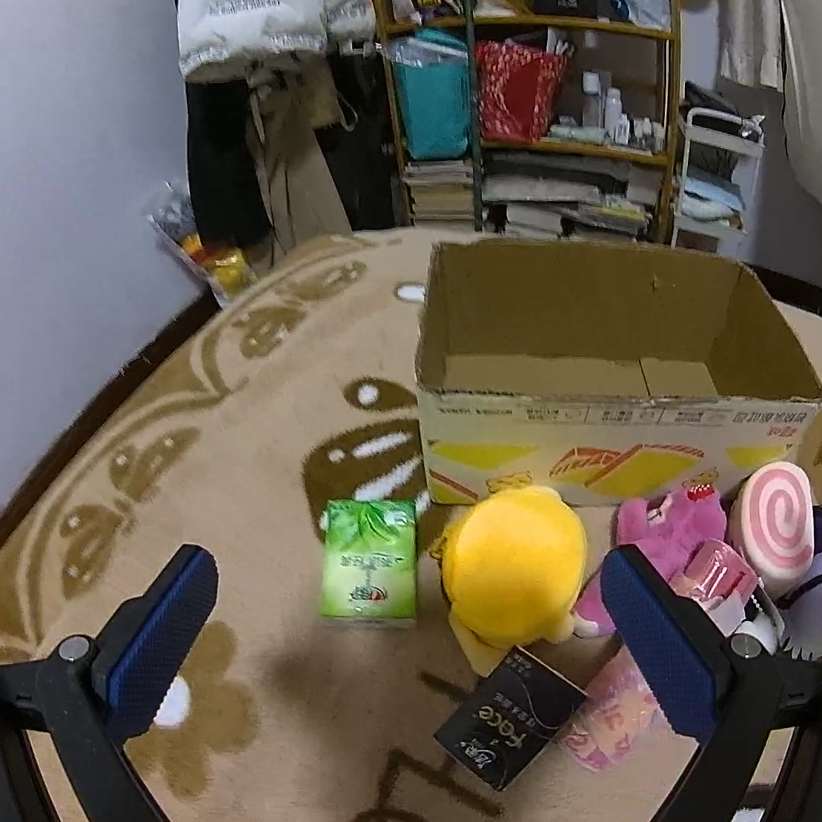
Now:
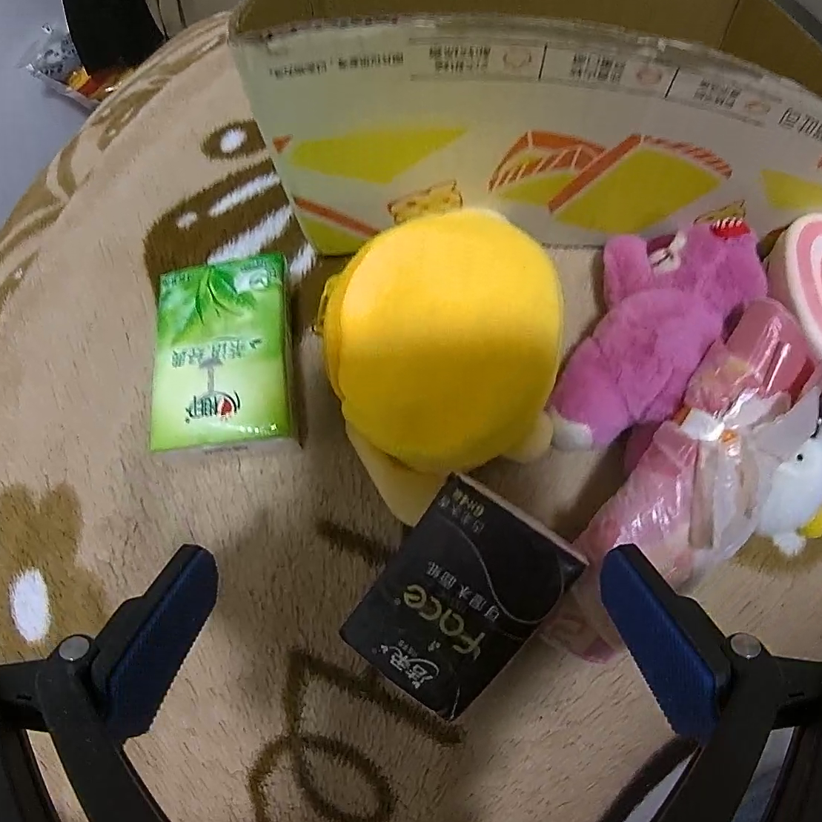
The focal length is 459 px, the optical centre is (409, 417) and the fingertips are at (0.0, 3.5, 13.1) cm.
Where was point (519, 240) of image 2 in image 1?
[564, 511]
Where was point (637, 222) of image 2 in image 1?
[643, 488]
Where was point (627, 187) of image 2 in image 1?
[635, 470]
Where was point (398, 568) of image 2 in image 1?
[475, 698]
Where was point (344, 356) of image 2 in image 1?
[456, 573]
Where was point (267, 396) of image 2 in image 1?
[404, 593]
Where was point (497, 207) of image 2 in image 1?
[553, 485]
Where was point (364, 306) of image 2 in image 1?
[470, 545]
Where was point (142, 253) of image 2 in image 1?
[301, 472]
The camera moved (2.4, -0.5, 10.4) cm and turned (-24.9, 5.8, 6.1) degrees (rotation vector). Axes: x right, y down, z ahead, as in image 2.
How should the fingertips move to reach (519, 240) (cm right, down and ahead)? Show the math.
In image 1: (564, 511)
Lens distortion: too large to triangulate
Depth by eye ≈ 13.7 cm
Right of the camera ≈ 3.5 cm
Down from the camera ≈ -5.7 cm
Offset = (right, down, depth) - fingertips = (3.5, -5.7, 13.7) - (0.0, 3.5, 13.1) = (3.5, -9.2, 0.6) cm
Would the fingertips close on that exact spot? no
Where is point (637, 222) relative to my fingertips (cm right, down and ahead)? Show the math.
In image 1: (643, 488)
Lens distortion: large, but it mostly cancels out here
With the camera's turn undone = (643, 488) rotated by (24.9, -5.8, -6.1) degrees = (590, 263)
Parallax in x = 590 - 637 = -47 px
Pixels from centre = 590 - 409 = 181 px
Depth = (focal length * move right - pixels from centre * move ahead) / parallax = (459 * 2.4 - 181 * 10.4) / (-47) = (1101.6 - 1882.4) / (-47) = -780.8 / (-47) = 16.6 cm
Right of the camera ≈ 9.8 cm
Down from the camera ≈ -8.4 cm
Offset = (right, down, depth) - fingertips = (9.8, -8.4, 16.6) - (0.0, 3.5, 13.1) = (9.8, -11.9, 3.5) cm
Would the fingertips close on that exact spot? no
